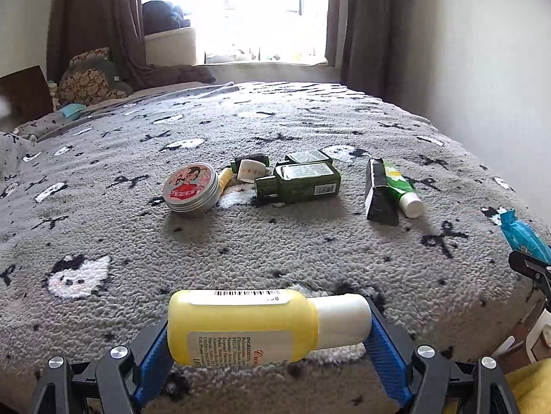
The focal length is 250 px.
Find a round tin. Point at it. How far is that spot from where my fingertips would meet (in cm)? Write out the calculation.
Where the fingertips would meet: at (273, 301), depth ≈ 13.1 cm
Round tin: at (191, 188), depth ≈ 25.0 cm
Forward = object depth − fingertip depth = 25.0 − 13.1 = 11.9 cm
Right of the fingertips ≈ -8.9 cm
Down from the fingertips ≈ -8.7 cm
Distance = √(forward² + right² + down²) = √(11.9² + (-8.9)² + (-8.7)²) = 17.2 cm
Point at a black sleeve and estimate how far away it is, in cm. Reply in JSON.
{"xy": [378, 191], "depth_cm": 25.7}
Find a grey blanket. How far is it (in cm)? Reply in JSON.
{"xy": [313, 252], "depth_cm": 22.2}
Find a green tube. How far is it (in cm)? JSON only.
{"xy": [402, 190], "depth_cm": 27.7}
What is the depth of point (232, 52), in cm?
138.2
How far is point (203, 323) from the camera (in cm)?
7.9
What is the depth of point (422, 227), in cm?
25.1
